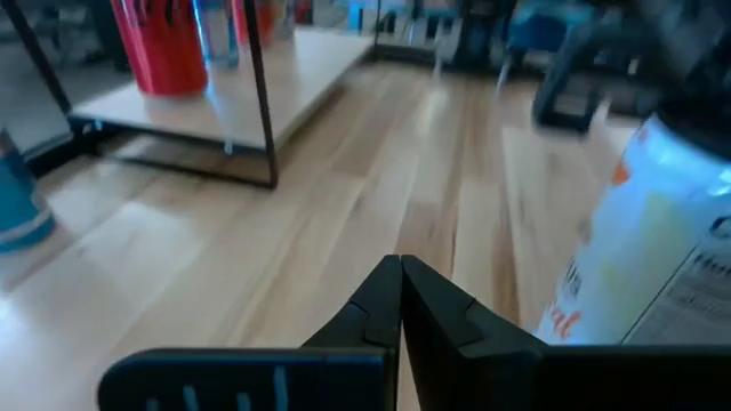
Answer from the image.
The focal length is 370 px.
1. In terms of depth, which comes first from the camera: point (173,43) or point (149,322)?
Point (149,322).
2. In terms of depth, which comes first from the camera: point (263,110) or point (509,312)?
Point (509,312).
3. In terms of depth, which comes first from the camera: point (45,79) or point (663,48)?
Point (663,48).
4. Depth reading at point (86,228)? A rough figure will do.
Around 11 in.
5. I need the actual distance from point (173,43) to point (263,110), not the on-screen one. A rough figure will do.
Around 5 in.
